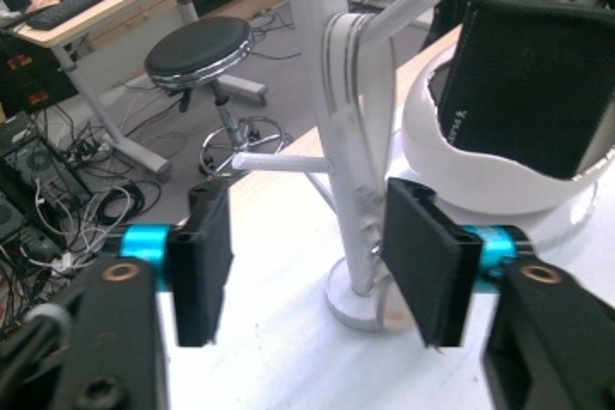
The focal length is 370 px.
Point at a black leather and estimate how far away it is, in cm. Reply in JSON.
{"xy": [199, 45], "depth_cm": 97.2}
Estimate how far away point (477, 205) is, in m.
0.249
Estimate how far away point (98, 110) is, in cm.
151.7
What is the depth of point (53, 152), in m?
1.366
